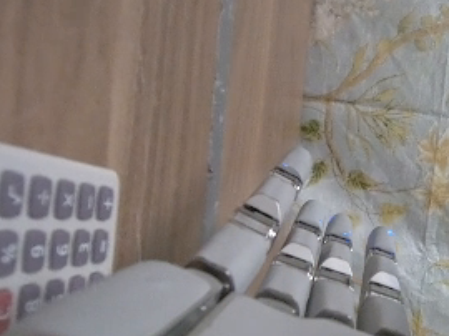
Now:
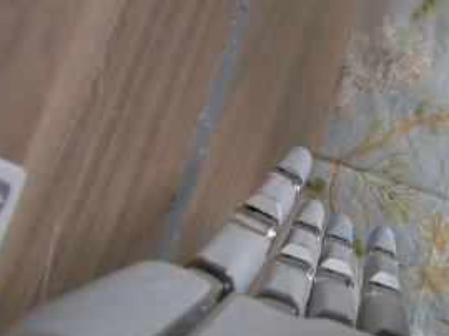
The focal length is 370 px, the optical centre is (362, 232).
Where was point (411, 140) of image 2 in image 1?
[398, 61]
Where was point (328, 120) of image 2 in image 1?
[310, 56]
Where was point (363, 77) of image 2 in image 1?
[337, 2]
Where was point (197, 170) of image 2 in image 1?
[221, 138]
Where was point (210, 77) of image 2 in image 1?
[216, 41]
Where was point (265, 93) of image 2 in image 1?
[258, 44]
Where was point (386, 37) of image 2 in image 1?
out of view
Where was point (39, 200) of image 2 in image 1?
[123, 197]
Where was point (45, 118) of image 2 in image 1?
[113, 121]
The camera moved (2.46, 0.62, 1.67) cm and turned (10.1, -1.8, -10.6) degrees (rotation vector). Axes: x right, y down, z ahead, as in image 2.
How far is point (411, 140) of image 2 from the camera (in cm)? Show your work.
Same point in image 1: (398, 61)
Lens distortion: small, but non-square pixels can throw off triangulation
Estimated depth ~ 45.2 cm
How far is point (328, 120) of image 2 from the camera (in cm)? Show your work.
Same point in image 1: (310, 56)
Lens distortion: small, but non-square pixels can throw off triangulation
Estimated depth ~ 46.7 cm
